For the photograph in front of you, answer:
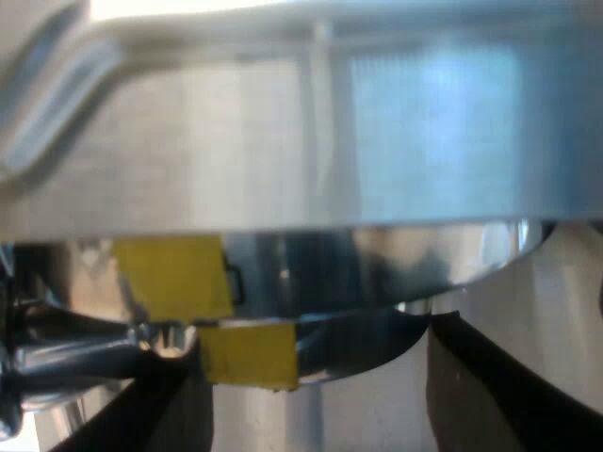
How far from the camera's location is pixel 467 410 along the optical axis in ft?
0.312
